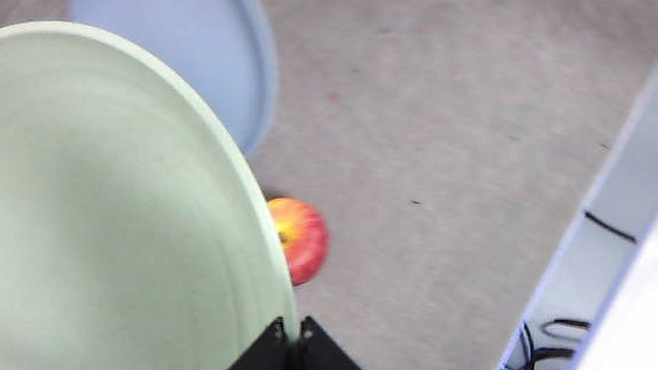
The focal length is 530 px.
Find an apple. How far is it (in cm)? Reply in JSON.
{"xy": [301, 227], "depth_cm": 42.2}
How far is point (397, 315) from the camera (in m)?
0.46
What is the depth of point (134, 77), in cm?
14.8
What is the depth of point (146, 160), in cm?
15.7
